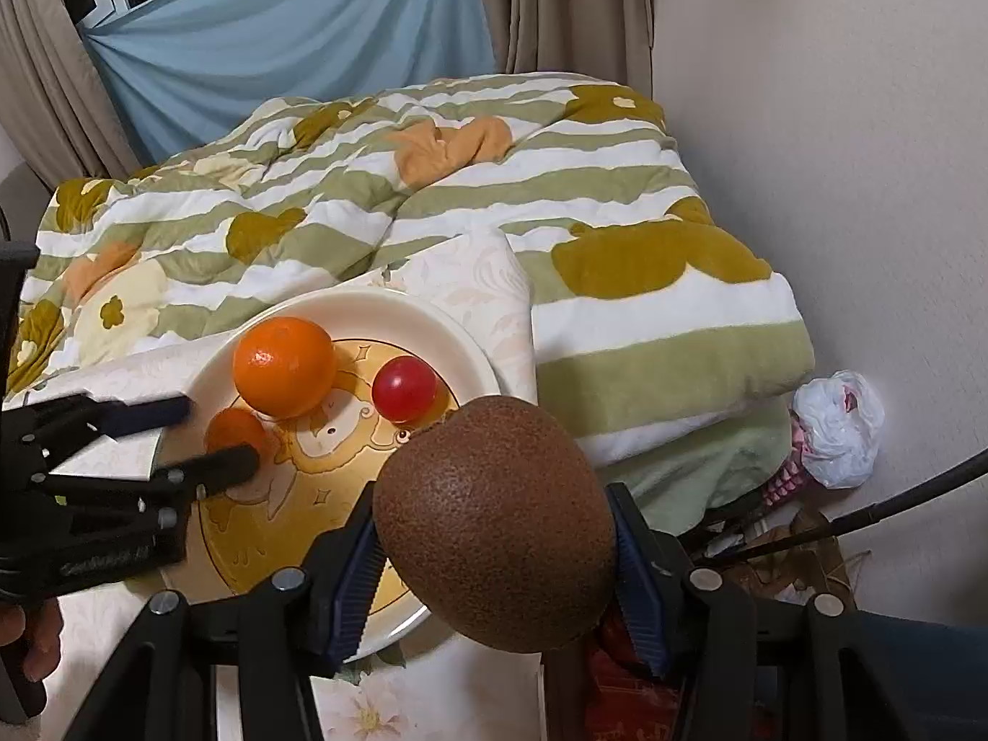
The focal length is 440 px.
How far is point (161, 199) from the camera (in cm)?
70.1
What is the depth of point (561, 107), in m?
0.753
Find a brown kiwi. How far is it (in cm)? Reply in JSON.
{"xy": [494, 518], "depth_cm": 8.4}
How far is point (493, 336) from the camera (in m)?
0.239
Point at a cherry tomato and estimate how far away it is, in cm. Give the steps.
Position in the image: (402, 385)
Edge pixels: (380, 414), (428, 365)
Size in pixels = √((428 − 380)² + (414 − 365)²) = 69 px
Physical size ≈ 3.4 cm
Distance from the camera = focal length × physical size / size in pixels = 440 × 3.4 / 69 = 21.7 cm
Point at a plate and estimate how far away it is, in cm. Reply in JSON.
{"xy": [258, 527], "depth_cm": 19.9}
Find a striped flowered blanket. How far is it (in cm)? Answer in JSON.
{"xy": [663, 326], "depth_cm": 37.3}
